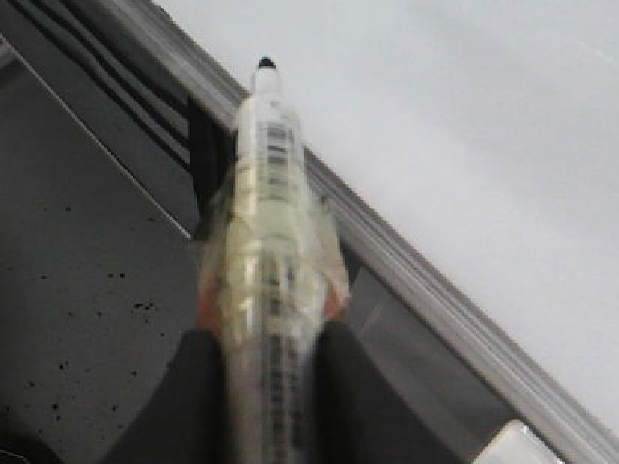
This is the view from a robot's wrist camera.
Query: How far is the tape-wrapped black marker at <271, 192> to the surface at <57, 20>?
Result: 47.7 centimetres
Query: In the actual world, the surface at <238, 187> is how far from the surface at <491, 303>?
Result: 17.2 centimetres
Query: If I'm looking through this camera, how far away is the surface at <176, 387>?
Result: 9.5 centimetres
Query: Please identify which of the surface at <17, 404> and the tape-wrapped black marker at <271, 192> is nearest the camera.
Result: the tape-wrapped black marker at <271, 192>
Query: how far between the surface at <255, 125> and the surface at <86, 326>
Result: 107.4 centimetres
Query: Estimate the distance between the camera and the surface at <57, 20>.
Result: 54.3 centimetres
